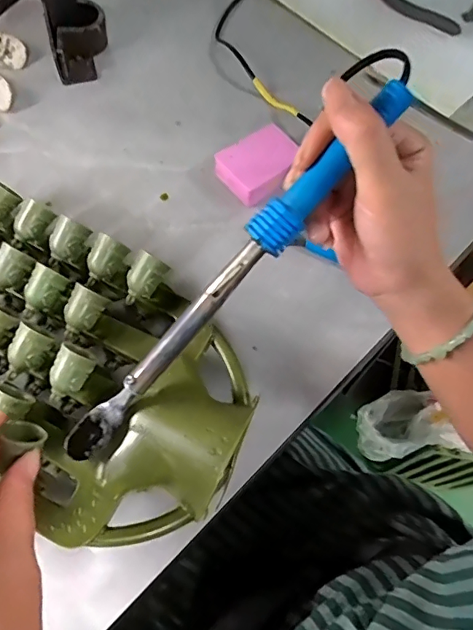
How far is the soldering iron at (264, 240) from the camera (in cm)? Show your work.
Opposite edges: (404, 85), (67, 455)
Physical size parallel to the image plane ~ 29.0 cm
Size in the image = sqrt((404 - 67)**2 + (455 - 85)**2) = 500 px
Focal length ~ 490 px
Depth = focal length * physical size / size in the image = 490 * 29.0 / 500 = 28.4 cm
